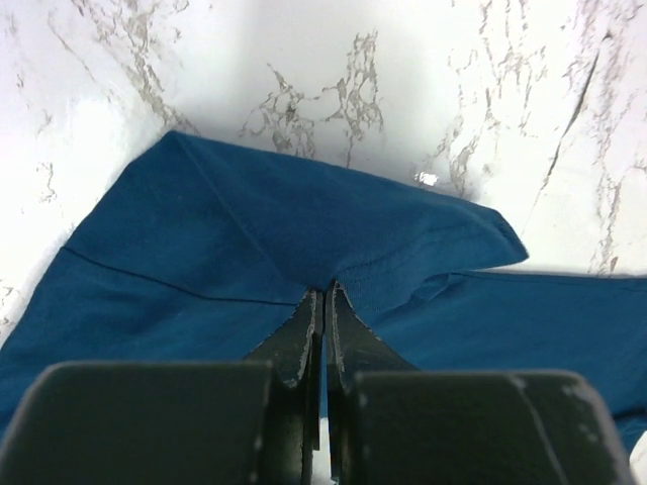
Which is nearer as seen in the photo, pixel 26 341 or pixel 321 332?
pixel 321 332

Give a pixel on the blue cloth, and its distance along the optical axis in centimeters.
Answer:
(303, 232), 16.9 centimeters

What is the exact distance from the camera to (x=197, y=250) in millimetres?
206

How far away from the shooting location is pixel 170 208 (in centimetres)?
19.3

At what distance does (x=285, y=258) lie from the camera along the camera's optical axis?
0.166 metres

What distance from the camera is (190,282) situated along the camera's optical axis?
211mm

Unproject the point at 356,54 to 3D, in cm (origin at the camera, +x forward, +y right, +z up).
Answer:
(19.6, 1.4, 9.5)

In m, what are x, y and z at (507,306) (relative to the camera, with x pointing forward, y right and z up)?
(0.300, 0.136, -0.047)

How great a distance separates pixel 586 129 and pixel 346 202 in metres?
0.195

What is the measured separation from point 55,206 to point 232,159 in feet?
0.274

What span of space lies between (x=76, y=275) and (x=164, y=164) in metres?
0.069

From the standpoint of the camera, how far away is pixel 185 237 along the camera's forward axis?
20.1 centimetres

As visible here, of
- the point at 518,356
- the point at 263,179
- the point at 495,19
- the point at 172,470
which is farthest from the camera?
the point at 518,356

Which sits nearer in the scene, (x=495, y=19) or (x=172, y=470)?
(x=172, y=470)

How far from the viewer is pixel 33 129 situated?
16.6cm

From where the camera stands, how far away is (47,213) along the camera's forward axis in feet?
0.588

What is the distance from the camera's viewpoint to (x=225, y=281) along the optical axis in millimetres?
217

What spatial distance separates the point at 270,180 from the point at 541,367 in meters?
0.302
